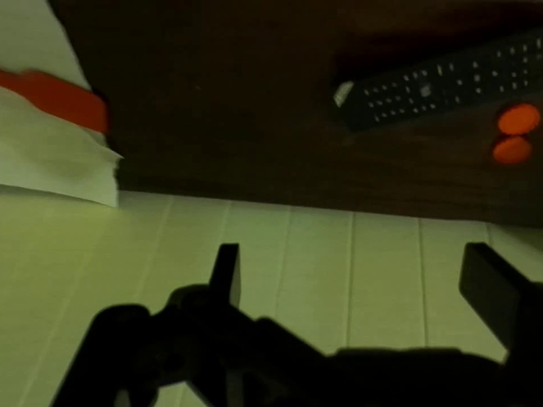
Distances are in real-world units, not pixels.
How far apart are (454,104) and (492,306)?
24.0 centimetres

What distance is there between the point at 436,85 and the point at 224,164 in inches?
9.86

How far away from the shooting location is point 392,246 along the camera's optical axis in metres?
0.51

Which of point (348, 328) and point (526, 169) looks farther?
point (348, 328)

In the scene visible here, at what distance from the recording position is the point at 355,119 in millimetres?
365

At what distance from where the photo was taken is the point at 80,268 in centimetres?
51.5

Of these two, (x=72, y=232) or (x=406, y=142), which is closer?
(x=406, y=142)

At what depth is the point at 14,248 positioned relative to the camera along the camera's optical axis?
536mm

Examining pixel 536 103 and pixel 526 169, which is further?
pixel 526 169

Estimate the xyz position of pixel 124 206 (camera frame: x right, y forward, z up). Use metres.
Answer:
(-0.196, 0.558, -0.004)

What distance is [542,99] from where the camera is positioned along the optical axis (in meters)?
0.35

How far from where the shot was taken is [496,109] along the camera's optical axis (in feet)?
1.19

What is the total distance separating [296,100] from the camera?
1.281 ft

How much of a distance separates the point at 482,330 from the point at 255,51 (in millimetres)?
372

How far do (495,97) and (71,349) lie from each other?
49.0 centimetres

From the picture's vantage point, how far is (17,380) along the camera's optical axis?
0.45 meters

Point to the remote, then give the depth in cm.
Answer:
[449, 82], 32.0 cm

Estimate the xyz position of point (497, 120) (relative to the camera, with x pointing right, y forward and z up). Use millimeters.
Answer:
(203, 371, 75)
